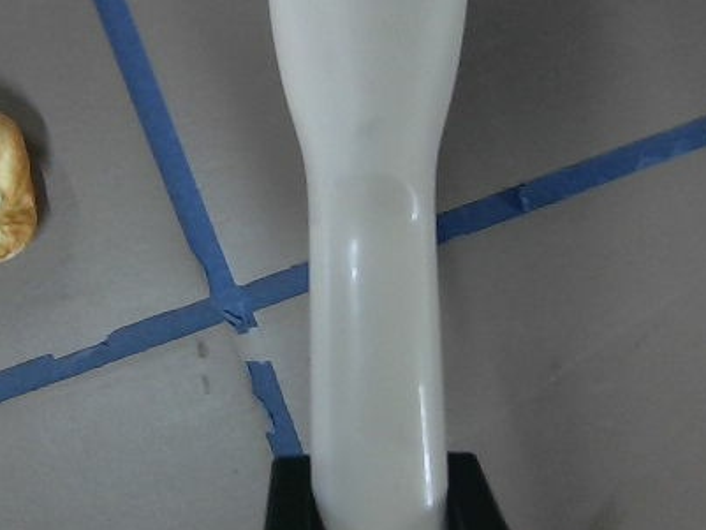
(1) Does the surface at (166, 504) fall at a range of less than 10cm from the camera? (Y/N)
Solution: N.
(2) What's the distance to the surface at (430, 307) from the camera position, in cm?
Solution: 14.3cm.
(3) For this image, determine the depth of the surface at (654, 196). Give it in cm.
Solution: 28.4cm.
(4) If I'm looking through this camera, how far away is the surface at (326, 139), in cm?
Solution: 14.0cm.
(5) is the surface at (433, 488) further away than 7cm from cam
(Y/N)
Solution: Y.
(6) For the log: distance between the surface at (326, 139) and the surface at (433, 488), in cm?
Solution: 6.1cm.
